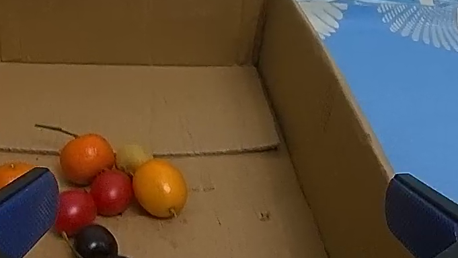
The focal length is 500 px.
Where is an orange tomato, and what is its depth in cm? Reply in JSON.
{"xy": [161, 189], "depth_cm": 32.5}
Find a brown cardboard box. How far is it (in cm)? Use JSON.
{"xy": [210, 68], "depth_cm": 50.7}
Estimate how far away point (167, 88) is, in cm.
47.0
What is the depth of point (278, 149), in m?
0.40
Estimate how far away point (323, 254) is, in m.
0.31
